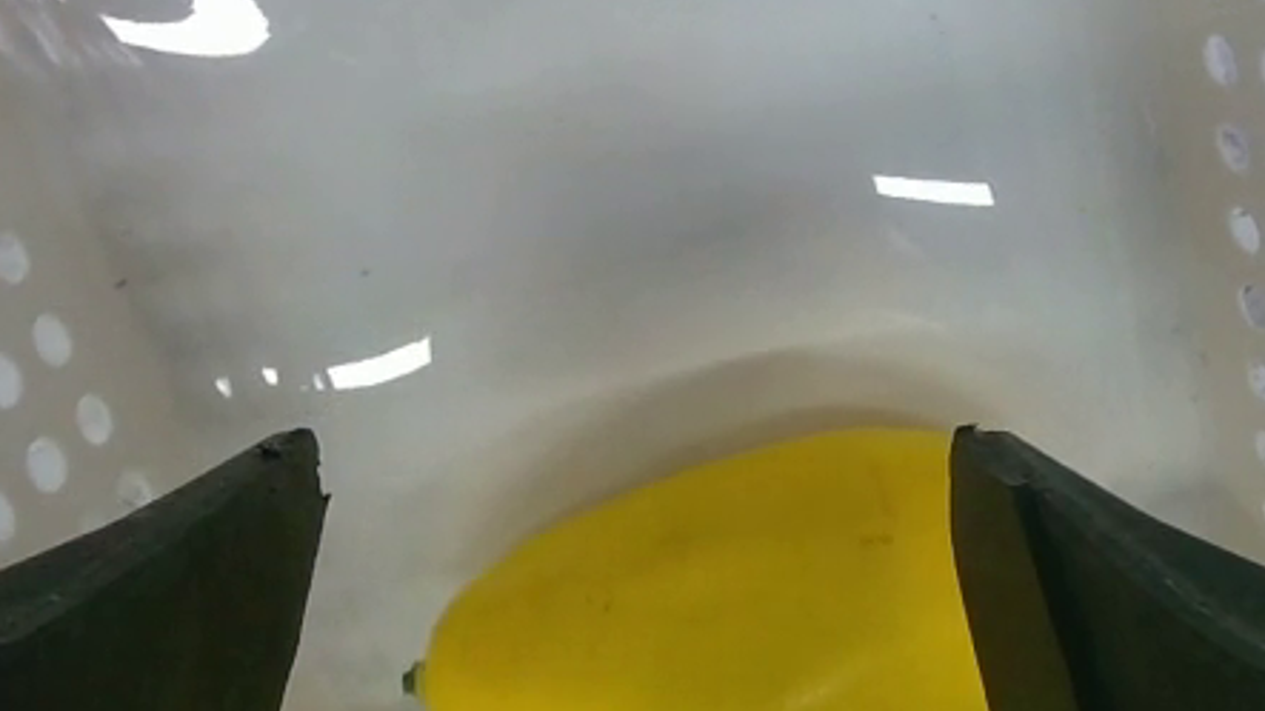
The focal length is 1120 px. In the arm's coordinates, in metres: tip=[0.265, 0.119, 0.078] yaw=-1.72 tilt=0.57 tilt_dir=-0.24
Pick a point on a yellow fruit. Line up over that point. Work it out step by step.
Yellow fruit: at (698, 669)
Where the gripper would land: (636, 322)
Offset right in the picture ≈ 0.008 m
Offset up in the picture ≈ -0.044 m
Picture right, in the arm's axes = (cos(yaw), sin(yaw)) = (cos(-1.72), sin(-1.72)) = (-0.149, -0.989)
Picture up, in the arm's axes = (-sin(yaw), cos(yaw)) = (0.989, -0.149)
Move = offset right · picture right + offset up · picture up = 0.008 · (-0.149, -0.989) + (-0.044) · (0.989, -0.149) = (-0.045, -0.001) m
New position = tip + move = (0.265, 0.119) + (-0.045, -0.001) = (0.220, 0.118) m
Distance to move = √((-0.045)² + (-0.001)²) = 0.045 m
Lined up to begin with (within 0.02 m)? 0.045 ≥ 0.02, so no
